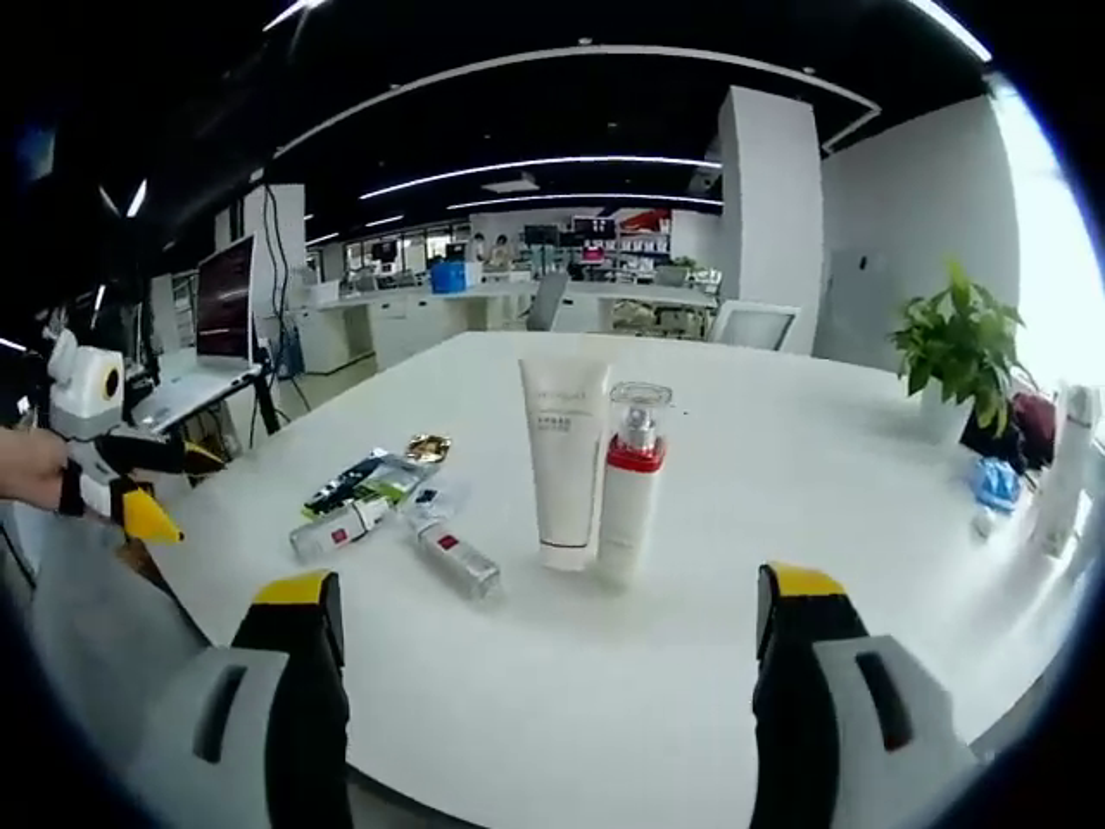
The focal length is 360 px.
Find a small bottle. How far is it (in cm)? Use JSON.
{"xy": [639, 448], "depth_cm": 23.0}
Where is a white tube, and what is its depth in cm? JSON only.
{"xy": [565, 387], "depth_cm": 23.6}
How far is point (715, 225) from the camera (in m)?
4.873
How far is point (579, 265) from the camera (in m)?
4.996
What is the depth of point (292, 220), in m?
3.311
